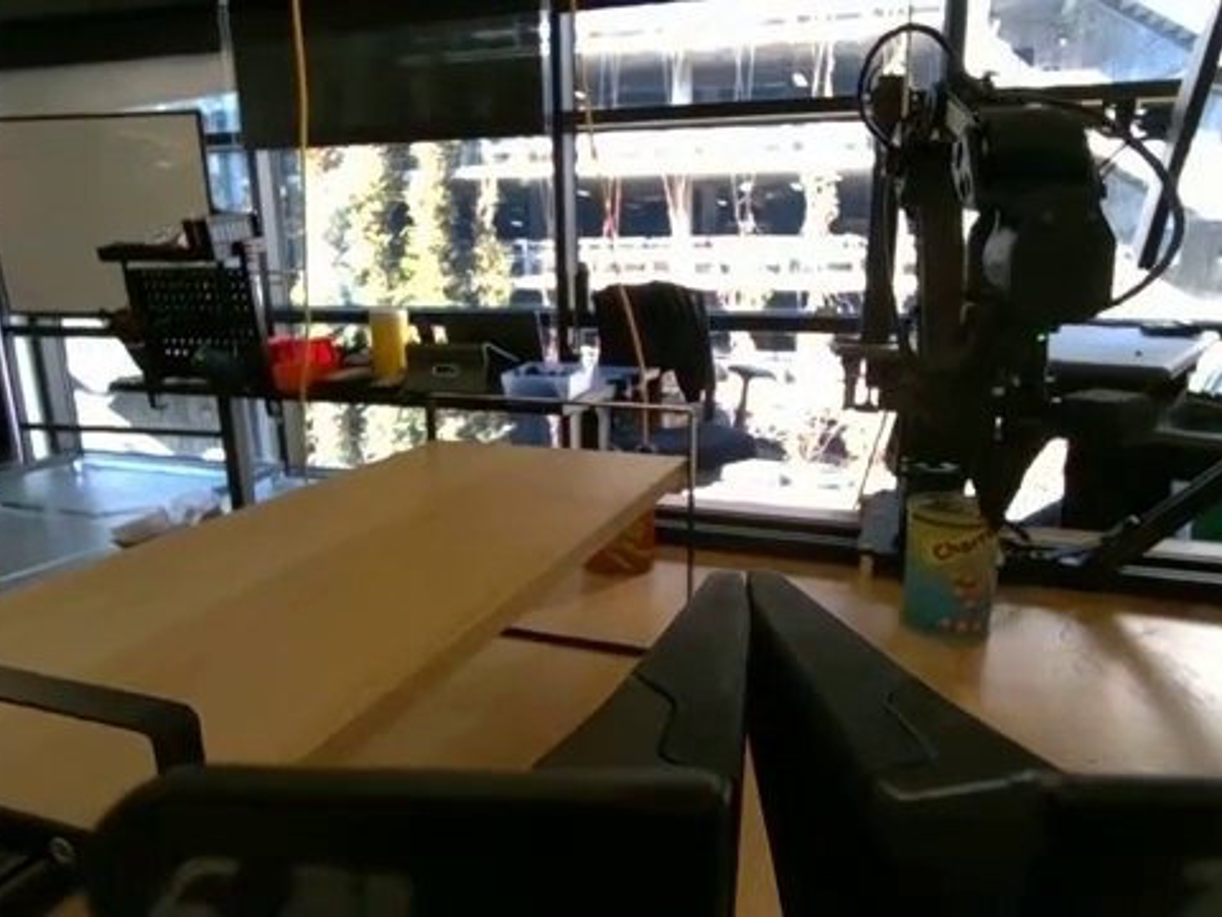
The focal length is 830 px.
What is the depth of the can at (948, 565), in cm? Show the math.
True size ≈ 6.6 cm
Edge pixels: (905, 563), (997, 569)
Size in the image = √((997 − 905)² + (569 − 563)²) = 92 px
Depth = focal length × true size ÷ size in the image = 830 × 6.6 ÷ 92 = 59.5 cm
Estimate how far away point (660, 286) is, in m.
2.84
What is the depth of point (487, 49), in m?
3.06
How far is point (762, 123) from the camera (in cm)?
292.8
